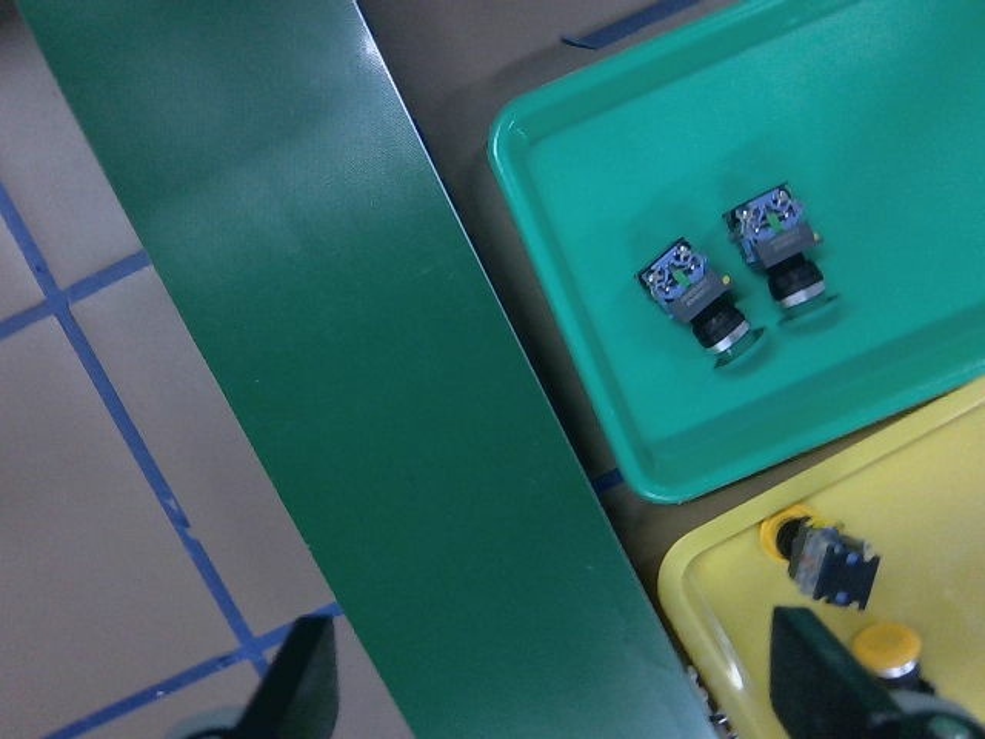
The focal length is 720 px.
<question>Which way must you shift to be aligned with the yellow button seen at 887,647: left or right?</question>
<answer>Right</answer>
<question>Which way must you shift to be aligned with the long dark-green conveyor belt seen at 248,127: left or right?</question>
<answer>Left</answer>
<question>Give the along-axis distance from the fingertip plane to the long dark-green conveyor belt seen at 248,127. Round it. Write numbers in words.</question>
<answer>Twenty-one centimetres</answer>
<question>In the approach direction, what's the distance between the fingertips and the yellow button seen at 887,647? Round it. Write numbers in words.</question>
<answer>Twenty-seven centimetres</answer>
